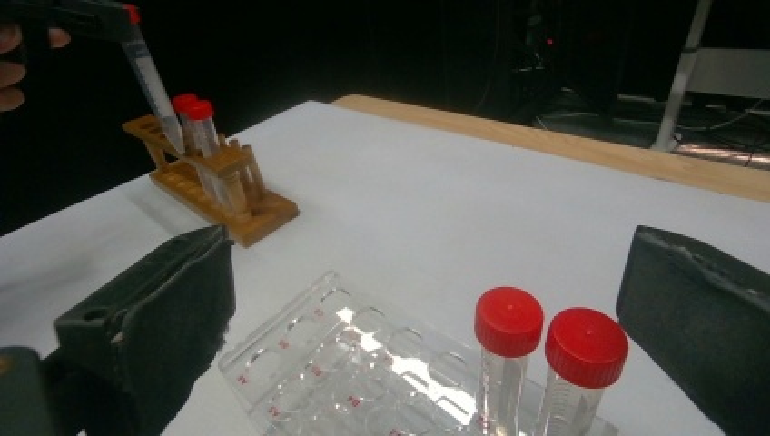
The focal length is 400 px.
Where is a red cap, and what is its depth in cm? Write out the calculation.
Position in the image: (509, 311)
Opposite edges: (508, 287), (508, 356)
Size in the image = 356 − 287 = 69 px
True size ≈ 2.2 cm
Distance = focal length × true size / size in the image = 400 × 2.2 / 69 = 12.8 cm
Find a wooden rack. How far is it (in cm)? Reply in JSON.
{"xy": [258, 211], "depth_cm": 40.3}
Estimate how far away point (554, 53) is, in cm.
195.6
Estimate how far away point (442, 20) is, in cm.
156.1
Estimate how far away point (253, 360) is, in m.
0.188
